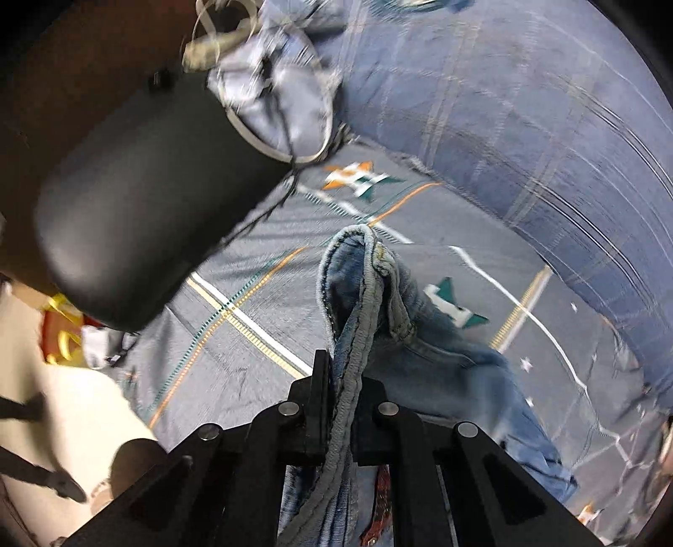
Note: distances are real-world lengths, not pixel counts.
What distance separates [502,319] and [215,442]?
0.260 metres

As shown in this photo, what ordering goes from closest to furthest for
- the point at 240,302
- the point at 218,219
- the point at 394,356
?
1. the point at 394,356
2. the point at 240,302
3. the point at 218,219

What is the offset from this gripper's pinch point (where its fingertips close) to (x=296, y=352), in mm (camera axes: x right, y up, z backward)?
(-31, -17, -88)

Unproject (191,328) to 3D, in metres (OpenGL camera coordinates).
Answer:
(-0.136, -0.038, -0.226)

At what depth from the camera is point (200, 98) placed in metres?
0.232

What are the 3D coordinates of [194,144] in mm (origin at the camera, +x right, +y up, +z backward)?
(-160, 170, -240)

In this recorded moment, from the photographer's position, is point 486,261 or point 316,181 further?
point 316,181

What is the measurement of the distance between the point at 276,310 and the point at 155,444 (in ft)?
0.643

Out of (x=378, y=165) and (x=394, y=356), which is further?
(x=378, y=165)

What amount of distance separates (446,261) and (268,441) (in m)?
0.240

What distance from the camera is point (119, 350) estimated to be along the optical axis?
8.31 inches

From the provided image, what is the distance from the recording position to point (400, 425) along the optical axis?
0.067 m

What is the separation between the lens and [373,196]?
0.286 meters

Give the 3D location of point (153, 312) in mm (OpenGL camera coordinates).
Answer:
(-192, -24, -233)

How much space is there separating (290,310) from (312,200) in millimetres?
130

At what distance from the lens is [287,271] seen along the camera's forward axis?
24.6cm

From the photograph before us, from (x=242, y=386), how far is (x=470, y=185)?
37.6 cm

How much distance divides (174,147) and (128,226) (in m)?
0.105

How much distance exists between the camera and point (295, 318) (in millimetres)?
229

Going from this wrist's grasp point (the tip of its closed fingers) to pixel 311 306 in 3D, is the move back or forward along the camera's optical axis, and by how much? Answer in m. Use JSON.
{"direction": "forward", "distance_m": 0.103}

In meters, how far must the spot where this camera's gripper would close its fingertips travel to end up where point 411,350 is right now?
0.086

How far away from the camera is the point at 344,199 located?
0.283 m

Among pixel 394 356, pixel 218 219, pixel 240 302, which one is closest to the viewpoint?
pixel 394 356

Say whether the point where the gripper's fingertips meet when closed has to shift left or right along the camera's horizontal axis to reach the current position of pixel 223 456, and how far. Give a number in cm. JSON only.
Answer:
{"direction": "left", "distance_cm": 3.2}

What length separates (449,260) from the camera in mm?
247

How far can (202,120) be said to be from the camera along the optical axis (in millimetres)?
238
